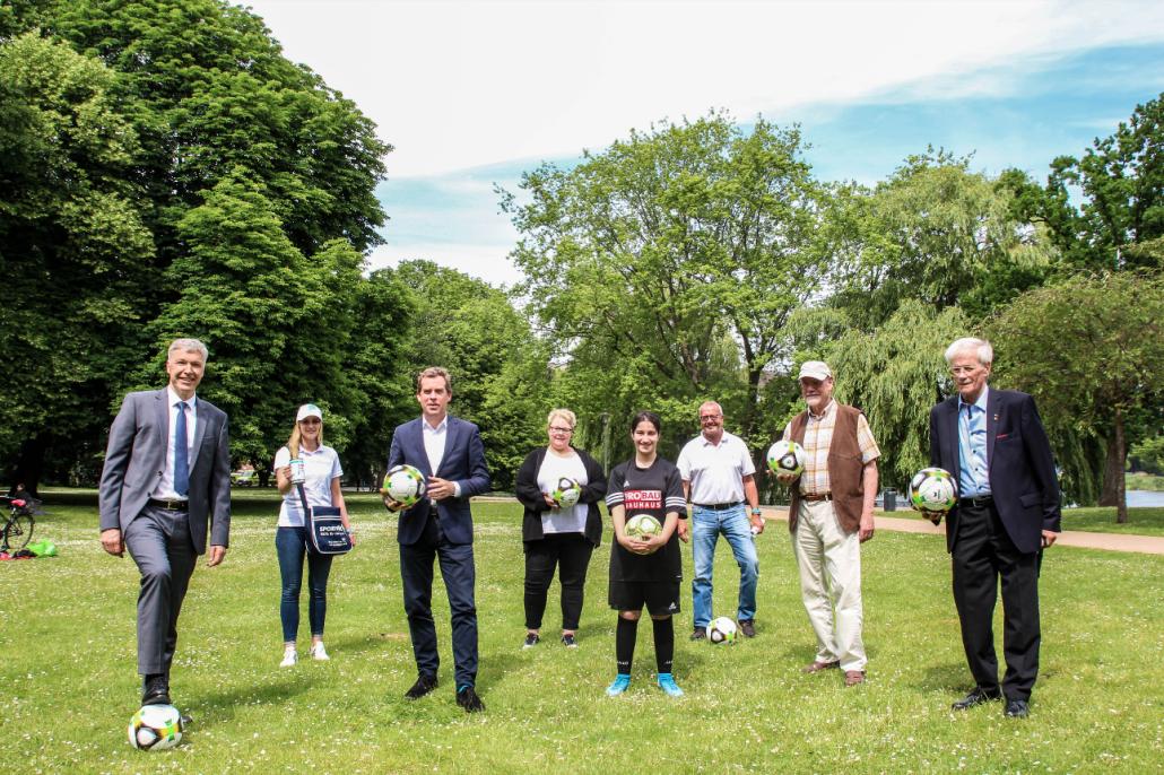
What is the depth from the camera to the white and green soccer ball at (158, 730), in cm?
568.0
